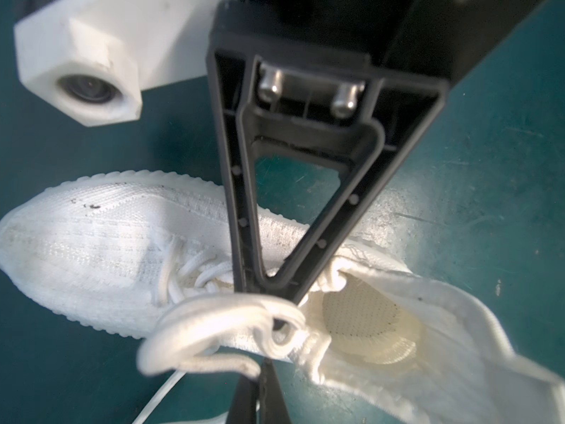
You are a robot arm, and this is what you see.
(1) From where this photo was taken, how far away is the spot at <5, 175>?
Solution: approximately 134 mm
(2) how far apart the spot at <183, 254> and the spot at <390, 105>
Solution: approximately 104 mm
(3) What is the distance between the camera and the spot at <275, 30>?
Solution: approximately 65 mm
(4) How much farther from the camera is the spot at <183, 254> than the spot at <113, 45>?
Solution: approximately 41 mm
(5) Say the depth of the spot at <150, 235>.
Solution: approximately 115 mm
